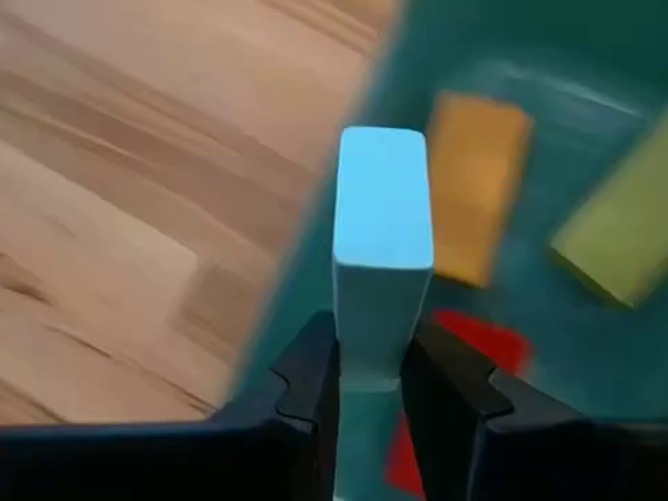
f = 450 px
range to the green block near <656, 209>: 6 in
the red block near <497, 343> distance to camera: 6 in
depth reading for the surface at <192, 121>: 7 in
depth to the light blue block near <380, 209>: 3 in
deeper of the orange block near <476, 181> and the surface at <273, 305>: the surface at <273, 305>
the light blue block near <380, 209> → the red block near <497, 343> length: 4 in
